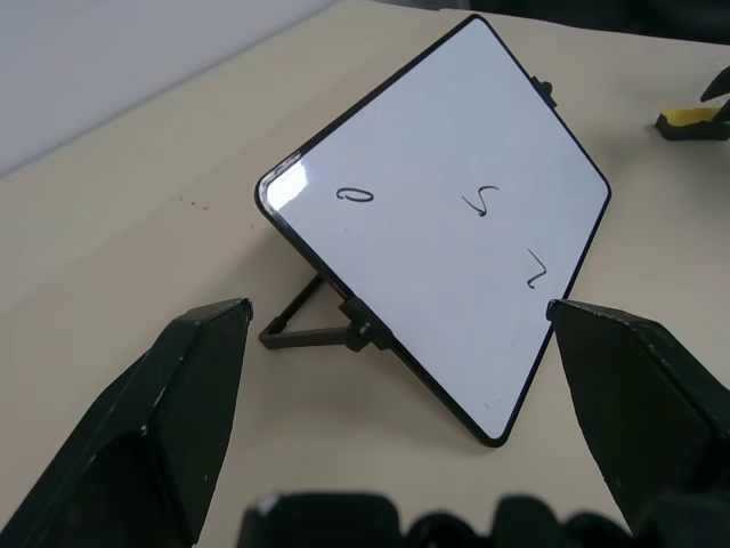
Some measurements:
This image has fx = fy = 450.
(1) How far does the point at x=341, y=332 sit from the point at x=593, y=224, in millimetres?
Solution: 244 mm
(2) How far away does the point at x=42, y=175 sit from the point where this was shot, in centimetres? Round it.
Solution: 46 cm
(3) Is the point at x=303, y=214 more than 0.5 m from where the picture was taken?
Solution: no
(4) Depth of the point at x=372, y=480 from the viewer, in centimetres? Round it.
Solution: 24 cm
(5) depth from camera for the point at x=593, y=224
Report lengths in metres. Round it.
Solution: 0.36 m
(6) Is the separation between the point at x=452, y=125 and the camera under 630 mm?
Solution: yes
